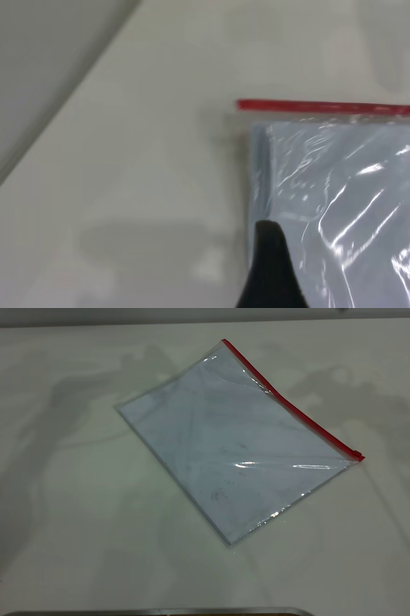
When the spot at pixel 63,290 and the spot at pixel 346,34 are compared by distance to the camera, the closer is the spot at pixel 63,290.
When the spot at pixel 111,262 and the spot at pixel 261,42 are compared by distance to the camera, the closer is the spot at pixel 111,262.
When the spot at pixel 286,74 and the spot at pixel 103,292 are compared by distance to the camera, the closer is the spot at pixel 103,292.
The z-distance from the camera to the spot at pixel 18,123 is 315 millimeters.
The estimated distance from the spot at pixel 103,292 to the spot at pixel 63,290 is 29 millimeters.
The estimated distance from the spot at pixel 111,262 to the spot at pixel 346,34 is 292 millimeters.
